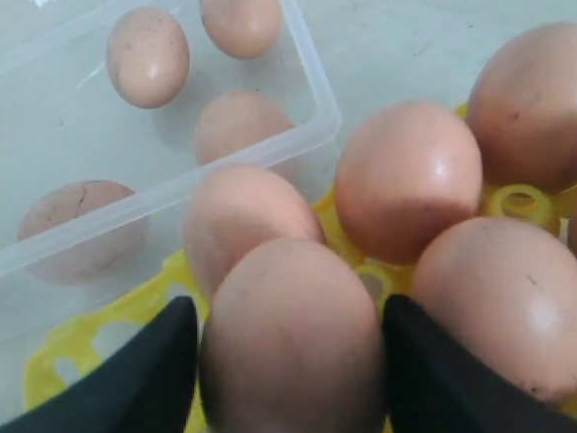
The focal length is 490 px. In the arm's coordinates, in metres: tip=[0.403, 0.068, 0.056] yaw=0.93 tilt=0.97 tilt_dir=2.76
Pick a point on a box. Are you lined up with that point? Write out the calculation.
Box: at (54, 125)
Where the gripper would land if lowered straight down: (287, 329)
Error right in the picture: about -0.180 m
Error up in the picture: about 0.170 m
Picture right, in the arm's axes = (cos(yaw), sin(yaw)) = (cos(0.93), sin(0.93)) = (0.598, 0.802)
Picture up, in the arm's axes = (-sin(yaw), cos(yaw)) = (-0.802, 0.598)
Move = error right * picture right + error up * picture up = -0.180 * (0.598, 0.802) + 0.170 * (-0.802, 0.598) = (-0.244, -0.043) m
Target = tip + move = (0.403, 0.068) + (-0.244, -0.043) = (0.159, 0.025) m
Length of the move = sqrt((-0.244)^2 + (-0.043)^2) = 0.248 m
Lined up (within 0.02 m)? 0.248 >= 0.02, so no
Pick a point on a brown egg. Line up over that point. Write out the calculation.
Brown egg: at (292, 356)
Where the gripper would land if lowered straight down: (287, 329)
Error right in the picture: about 0.011 m
Error up in the picture: about -0.014 m
Picture right, in the arm's axes = (cos(yaw), sin(yaw)) = (cos(0.93), sin(0.93)) = (0.598, 0.802)
Picture up, in the arm's axes = (-sin(yaw), cos(yaw)) = (-0.802, 0.598)
Move = error right * picture right + error up * picture up = 0.011 * (0.598, 0.802) + (-0.014) * (-0.802, 0.598) = (0.018, 0.000) m
Target = tip + move = (0.403, 0.068) + (0.018, 0.000) = (0.421, 0.068) m
Length of the move = sqrt(0.018^2 + 0.000^2) = 0.018 m
Lined up to begin with (within 0.02 m)? 0.018 < 0.02, so yes
